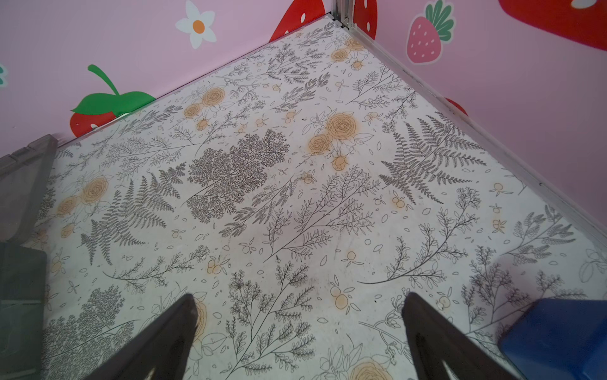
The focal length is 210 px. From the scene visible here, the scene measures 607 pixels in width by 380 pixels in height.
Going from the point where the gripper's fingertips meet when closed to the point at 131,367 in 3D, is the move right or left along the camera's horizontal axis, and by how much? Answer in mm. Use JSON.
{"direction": "left", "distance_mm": 47}

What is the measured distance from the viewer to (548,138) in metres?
0.242

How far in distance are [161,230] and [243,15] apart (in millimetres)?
359

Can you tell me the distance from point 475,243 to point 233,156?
297 millimetres

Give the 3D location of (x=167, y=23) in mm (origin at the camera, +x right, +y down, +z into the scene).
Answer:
(-209, -236, 337)

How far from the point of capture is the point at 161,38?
34.6 cm

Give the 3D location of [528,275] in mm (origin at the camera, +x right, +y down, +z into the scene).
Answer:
(210, 78, 196)

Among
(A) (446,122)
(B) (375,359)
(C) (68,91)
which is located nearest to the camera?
(B) (375,359)

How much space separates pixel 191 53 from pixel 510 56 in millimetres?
461

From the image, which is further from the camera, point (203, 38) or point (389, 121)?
point (203, 38)

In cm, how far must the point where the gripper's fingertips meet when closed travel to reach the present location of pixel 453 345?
5.6

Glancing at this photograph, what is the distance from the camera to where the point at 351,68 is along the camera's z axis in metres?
0.341

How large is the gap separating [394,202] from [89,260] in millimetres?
373

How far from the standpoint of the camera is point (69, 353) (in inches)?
8.74

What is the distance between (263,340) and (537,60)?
383 mm

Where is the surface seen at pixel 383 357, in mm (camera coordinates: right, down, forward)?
(72, 141, 186)

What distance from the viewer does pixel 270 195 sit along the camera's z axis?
10.48 inches

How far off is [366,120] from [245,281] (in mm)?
243

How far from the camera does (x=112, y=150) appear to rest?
33.7 centimetres

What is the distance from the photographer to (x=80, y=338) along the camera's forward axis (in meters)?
0.227

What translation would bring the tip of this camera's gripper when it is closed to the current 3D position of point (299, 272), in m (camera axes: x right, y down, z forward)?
(0.000, 0.036, 0.130)

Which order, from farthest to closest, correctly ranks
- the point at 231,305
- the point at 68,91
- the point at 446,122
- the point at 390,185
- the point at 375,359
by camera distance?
1. the point at 68,91
2. the point at 446,122
3. the point at 390,185
4. the point at 231,305
5. the point at 375,359

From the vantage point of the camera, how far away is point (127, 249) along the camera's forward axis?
26.3 centimetres

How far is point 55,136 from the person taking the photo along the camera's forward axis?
14.55 inches

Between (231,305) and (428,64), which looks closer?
(231,305)

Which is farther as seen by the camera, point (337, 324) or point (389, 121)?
point (389, 121)

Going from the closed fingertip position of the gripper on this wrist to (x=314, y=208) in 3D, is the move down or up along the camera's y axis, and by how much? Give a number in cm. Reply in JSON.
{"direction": "up", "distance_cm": 2.3}
